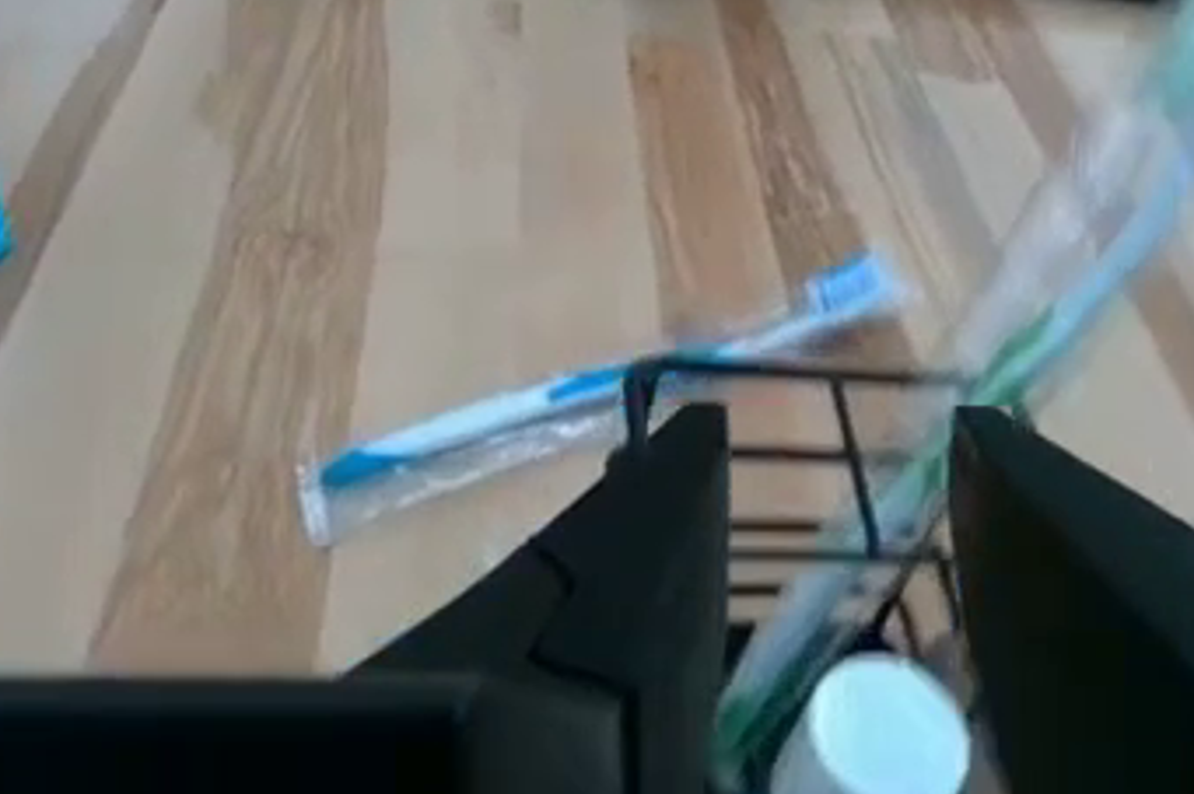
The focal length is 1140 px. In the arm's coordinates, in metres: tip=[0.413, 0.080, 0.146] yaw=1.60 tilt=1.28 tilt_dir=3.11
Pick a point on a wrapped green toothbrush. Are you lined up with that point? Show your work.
Wrapped green toothbrush: at (1118, 197)
Spot straight below the gripper: below the picture
Gap right in the picture ≈ 0.054 m
Gap up in the picture ≈ 0.075 m
Picture right, in the arm's axes = (cos(yaw), sin(yaw)) = (cos(1.60), sin(1.60)) = (-0.029, 1.000)
Picture up, in the arm's axes = (-sin(yaw), cos(yaw)) = (-1.000, -0.029)
Move = gap right × picture right + gap up × picture up = 0.054 × (-0.029, 1.000) + 0.075 × (-1.000, -0.029) = (-0.077, 0.052) m
Target = tip + move = (0.413, 0.080) + (-0.077, 0.052) = (0.336, 0.132) m
Length of the move = √((-0.077)² + 0.052²) = 0.093 m
Lined up (within 0.02 m)? 0.093 ≥ 0.02, so no
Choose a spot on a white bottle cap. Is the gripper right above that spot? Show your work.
White bottle cap: at (863, 750)
Spot straight below the gripper: below the picture
Gap right in the picture ≈ 0.018 m
Gap up in the picture ≈ 0.003 m
Picture right, in the arm's axes = (cos(yaw), sin(yaw)) = (cos(1.60), sin(1.60)) = (-0.029, 1.000)
Picture up, in the arm's axes = (-sin(yaw), cos(yaw)) = (-1.000, -0.029)
Move = gap right × picture right + gap up × picture up = 0.018 × (-0.029, 1.000) + 0.003 × (-1.000, -0.029) = (-0.004, 0.018) m
Target = tip + move = (0.413, 0.080) + (-0.004, 0.018) = (0.409, 0.098) m
Length of the move = √((-0.004)² + 0.018²) = 0.018 m
Lined up (within 0.02 m)? 0.018 < 0.02, so yes
